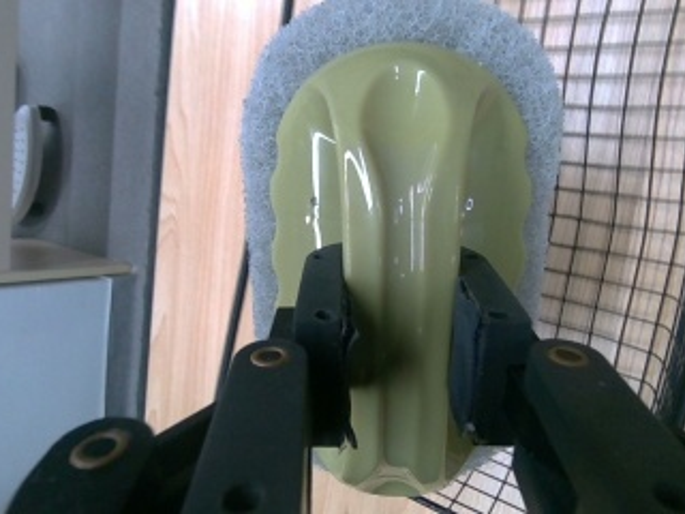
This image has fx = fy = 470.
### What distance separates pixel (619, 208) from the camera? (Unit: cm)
roughly 20.7 centimetres

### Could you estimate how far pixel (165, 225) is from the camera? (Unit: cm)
roughly 38.0 centimetres

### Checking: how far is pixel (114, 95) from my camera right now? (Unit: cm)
roughly 141.1 centimetres

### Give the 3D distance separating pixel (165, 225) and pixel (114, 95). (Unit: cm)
roughly 125.8 centimetres

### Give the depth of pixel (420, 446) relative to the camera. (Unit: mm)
roughly 93 millimetres

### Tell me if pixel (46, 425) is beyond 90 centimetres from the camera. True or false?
true

